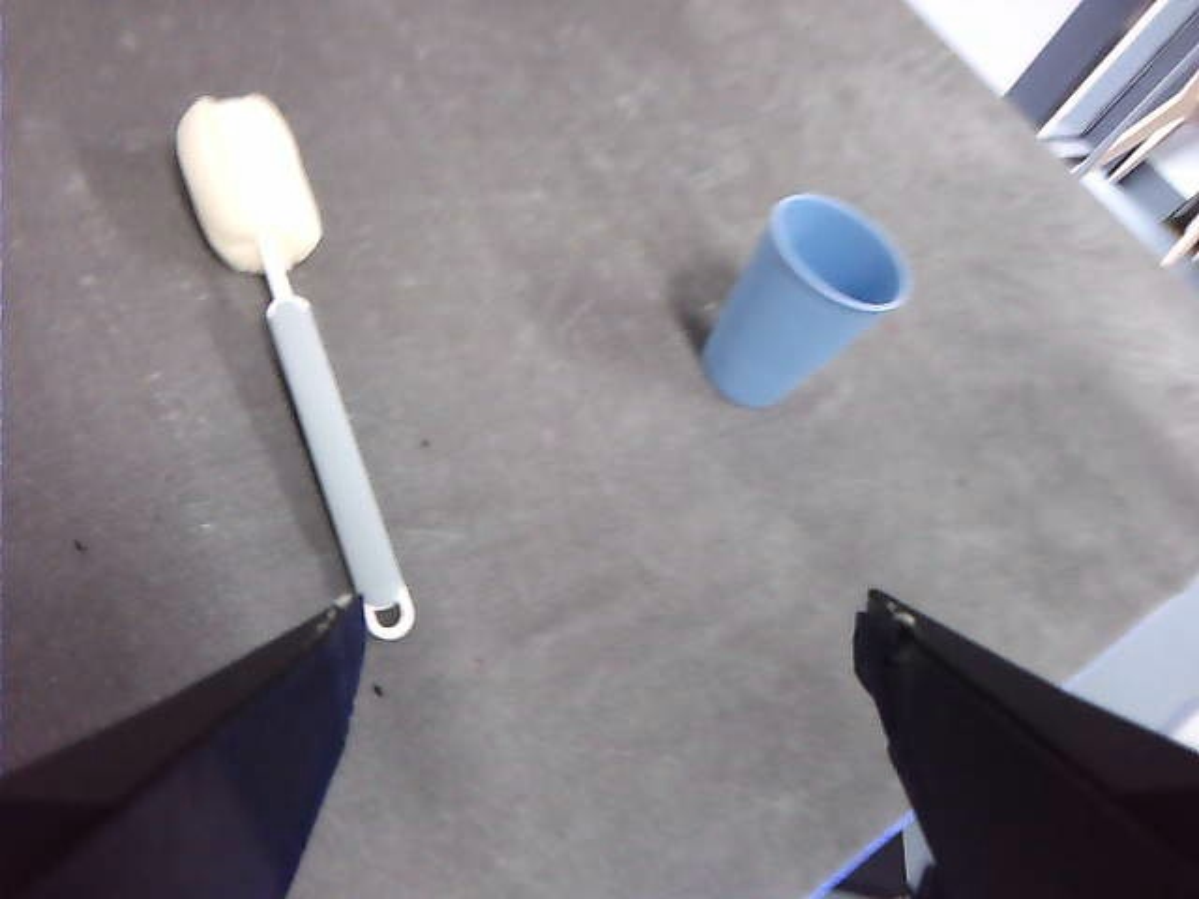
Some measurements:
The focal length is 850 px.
If a waterline drawn on the image rose steadily from its bottom edge, which of the cup at (x=780, y=328) or the handle at (x=368, y=553) would it reach last? -> The cup
Which half of the picture (left or right) would you mask so that the cup at (x=780, y=328) disappears? -> Right
Looking at this photo directly, which side of the picture is the cup at (x=780, y=328) on, left or right? -> Right
